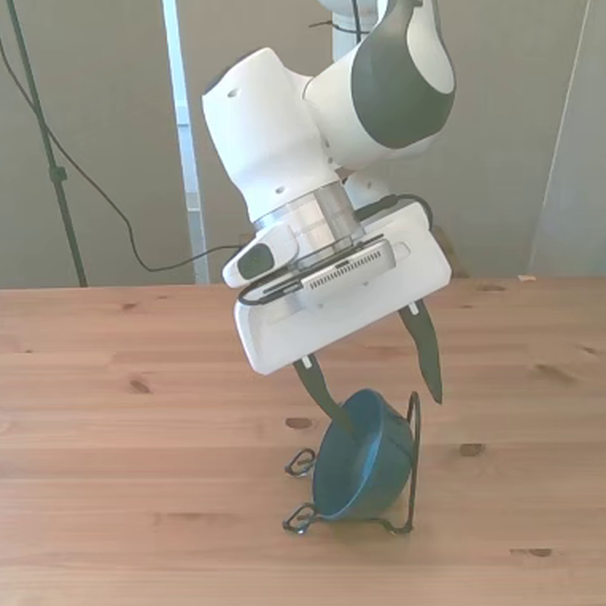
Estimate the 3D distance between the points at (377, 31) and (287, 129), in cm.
10.8
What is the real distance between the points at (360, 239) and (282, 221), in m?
0.07
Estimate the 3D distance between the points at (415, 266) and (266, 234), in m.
0.14
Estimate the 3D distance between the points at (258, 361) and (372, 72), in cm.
25.6
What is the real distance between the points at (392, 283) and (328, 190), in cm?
10.1
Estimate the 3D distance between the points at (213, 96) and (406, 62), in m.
0.16
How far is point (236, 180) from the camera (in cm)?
54.1
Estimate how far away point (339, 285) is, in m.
0.55
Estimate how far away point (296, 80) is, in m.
0.57
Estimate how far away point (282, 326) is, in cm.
54.8
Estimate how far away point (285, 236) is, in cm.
52.1
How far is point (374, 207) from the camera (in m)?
0.56
